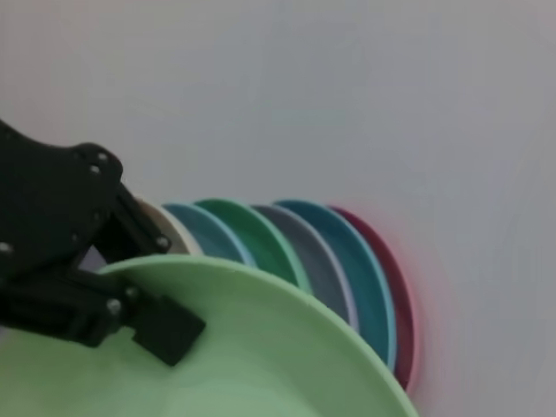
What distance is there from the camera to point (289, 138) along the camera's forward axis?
0.547m

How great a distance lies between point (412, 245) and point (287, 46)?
0.186 metres

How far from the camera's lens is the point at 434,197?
17.88 inches

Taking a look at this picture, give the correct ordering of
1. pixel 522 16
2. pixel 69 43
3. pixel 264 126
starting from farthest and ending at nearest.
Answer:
pixel 69 43 > pixel 264 126 > pixel 522 16

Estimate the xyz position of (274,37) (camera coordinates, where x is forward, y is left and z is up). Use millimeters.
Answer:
(548, 3, 134)

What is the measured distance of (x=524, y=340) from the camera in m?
0.416

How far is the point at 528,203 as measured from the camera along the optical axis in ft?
1.338

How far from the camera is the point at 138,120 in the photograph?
69.4cm

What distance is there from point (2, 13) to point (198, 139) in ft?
1.364

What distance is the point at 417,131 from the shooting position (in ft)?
1.506

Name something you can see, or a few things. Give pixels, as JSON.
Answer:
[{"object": "plate", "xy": [190, 410]}]

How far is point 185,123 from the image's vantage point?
64.0 centimetres

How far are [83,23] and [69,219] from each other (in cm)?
59.3

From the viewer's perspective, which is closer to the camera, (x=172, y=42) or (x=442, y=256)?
(x=442, y=256)

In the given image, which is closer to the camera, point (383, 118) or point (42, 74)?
point (383, 118)

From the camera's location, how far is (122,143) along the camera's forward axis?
71.4 cm

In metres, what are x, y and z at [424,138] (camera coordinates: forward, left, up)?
(0.456, -0.095, 0.045)

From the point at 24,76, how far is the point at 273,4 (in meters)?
0.435
